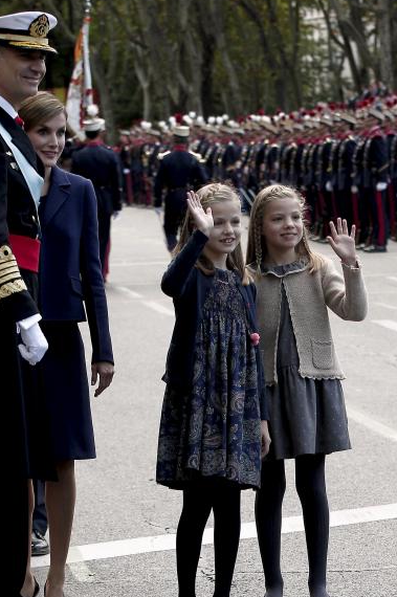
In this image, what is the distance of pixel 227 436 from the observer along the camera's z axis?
11.0 meters

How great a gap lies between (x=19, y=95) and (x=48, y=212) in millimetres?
986

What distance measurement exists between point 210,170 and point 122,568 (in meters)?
59.6

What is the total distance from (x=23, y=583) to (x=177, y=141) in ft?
97.9

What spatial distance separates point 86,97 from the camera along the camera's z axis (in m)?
50.3

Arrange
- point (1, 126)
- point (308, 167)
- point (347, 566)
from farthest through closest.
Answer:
point (308, 167) > point (347, 566) > point (1, 126)

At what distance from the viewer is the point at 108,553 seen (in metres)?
13.6

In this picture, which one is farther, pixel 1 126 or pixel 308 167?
pixel 308 167

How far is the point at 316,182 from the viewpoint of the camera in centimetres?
5237

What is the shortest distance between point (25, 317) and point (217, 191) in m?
1.35

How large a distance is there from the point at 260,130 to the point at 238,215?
54.5 m

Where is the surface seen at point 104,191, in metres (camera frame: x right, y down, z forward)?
(-1.09, -1.24, 38.75)

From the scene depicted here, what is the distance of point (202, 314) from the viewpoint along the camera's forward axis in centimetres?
1113

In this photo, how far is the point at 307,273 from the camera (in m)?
12.0

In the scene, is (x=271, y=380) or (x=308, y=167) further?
(x=308, y=167)

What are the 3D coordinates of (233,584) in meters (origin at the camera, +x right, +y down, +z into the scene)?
(0.13, 1.06, 12.42)

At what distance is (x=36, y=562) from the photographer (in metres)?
13.2

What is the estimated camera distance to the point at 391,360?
24384mm

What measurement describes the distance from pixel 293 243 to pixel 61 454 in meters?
1.22

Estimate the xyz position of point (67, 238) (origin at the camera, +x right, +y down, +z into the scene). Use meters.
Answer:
(-0.46, -0.21, 11.75)

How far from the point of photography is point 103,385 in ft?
38.4

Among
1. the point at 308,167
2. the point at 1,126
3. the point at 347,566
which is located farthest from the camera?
the point at 308,167
